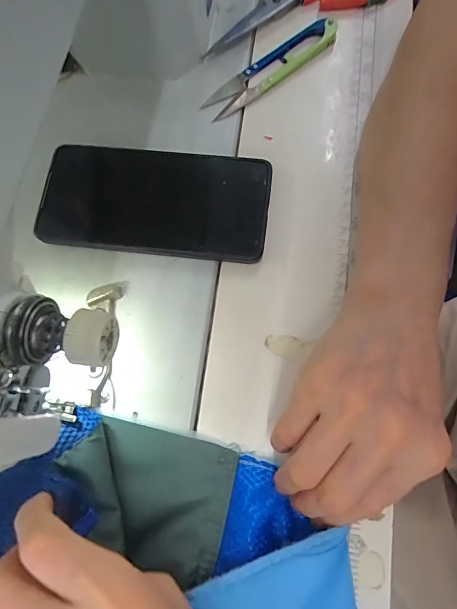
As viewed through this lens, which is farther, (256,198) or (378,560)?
(256,198)

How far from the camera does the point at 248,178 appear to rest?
0.886 feet

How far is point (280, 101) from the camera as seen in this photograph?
0.951 ft

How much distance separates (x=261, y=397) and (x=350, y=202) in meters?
0.15

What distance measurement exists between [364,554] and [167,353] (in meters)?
0.17

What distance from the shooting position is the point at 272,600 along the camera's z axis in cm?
18.9

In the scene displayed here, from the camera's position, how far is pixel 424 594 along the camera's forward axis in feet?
1.22

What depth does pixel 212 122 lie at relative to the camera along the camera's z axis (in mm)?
297

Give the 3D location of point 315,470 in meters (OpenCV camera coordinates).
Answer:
(0.042, 0.080, 0.185)

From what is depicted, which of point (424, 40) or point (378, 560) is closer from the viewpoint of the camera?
point (378, 560)

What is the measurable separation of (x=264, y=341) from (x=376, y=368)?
3.38 inches

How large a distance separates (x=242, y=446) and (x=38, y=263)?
0.19 m

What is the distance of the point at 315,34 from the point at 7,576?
15.46 inches

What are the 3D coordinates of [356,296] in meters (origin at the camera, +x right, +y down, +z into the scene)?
(0.071, -0.004, 0.212)

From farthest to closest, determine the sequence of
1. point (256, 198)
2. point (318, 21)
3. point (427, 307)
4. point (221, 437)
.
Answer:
point (318, 21), point (256, 198), point (221, 437), point (427, 307)

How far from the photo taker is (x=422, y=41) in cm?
24.4

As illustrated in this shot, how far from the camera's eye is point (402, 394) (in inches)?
6.91

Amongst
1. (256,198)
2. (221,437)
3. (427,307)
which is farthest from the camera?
(256,198)

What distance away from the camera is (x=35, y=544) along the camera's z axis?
15.9cm

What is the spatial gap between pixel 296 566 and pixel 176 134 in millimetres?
293

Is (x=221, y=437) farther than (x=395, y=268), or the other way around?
(x=221, y=437)

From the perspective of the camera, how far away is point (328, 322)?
0.25 meters

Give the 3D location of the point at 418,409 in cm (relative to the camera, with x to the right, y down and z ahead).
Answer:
(8.6, 4.7, 17.3)
